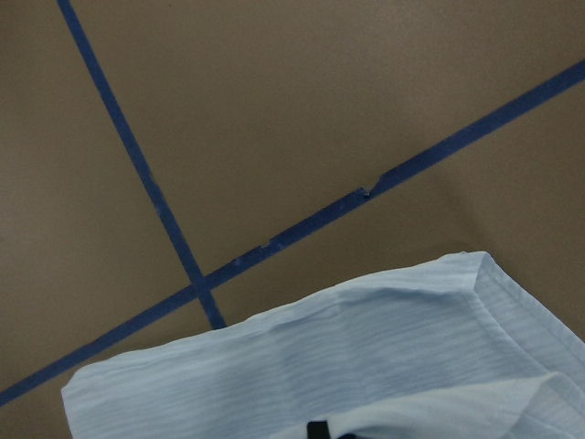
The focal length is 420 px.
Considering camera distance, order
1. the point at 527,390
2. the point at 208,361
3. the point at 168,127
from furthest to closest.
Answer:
the point at 168,127 → the point at 208,361 → the point at 527,390

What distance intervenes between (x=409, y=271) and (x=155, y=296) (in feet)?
0.554

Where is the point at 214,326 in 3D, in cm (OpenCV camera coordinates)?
(-5.2, 7.1, 27.7)

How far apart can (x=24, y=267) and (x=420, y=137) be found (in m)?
0.299

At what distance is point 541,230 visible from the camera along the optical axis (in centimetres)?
22.9

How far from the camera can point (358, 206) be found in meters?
0.256

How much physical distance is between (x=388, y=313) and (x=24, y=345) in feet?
0.881

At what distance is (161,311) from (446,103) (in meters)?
0.225

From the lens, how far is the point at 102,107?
12.09 inches

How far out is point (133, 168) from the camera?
0.977ft

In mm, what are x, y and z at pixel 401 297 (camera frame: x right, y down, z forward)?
(62, 46, 242)

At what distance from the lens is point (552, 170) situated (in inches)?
8.99

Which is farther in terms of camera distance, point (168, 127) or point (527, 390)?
point (168, 127)

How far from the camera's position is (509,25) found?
0.779 ft

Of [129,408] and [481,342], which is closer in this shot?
[481,342]

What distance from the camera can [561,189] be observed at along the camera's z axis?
0.227 meters

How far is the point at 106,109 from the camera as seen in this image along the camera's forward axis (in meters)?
0.306

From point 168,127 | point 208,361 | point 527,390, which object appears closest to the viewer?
point 527,390

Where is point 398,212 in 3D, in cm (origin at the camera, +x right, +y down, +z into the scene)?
(6.2, -0.3, 24.9)

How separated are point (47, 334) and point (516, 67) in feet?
1.170

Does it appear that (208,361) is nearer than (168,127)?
Yes

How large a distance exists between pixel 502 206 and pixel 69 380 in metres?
0.311

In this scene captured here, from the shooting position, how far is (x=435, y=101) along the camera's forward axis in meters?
0.247
